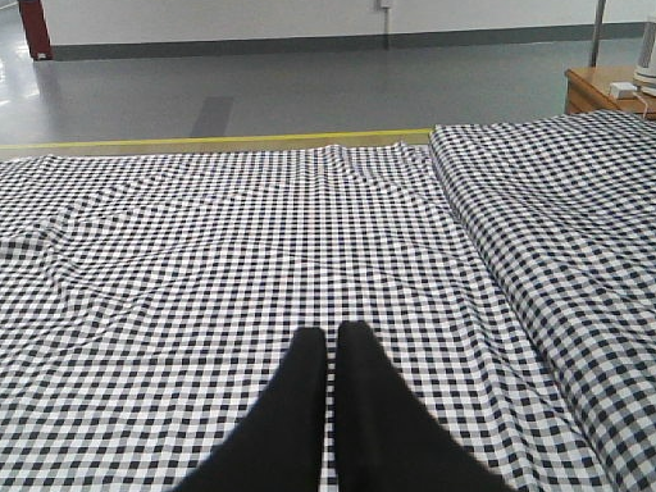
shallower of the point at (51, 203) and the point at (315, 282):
the point at (315, 282)
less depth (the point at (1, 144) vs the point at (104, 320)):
the point at (104, 320)
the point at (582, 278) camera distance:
826 millimeters
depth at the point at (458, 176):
1195 millimeters
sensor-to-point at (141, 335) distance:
870 millimeters
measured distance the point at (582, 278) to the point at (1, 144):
2955 millimeters
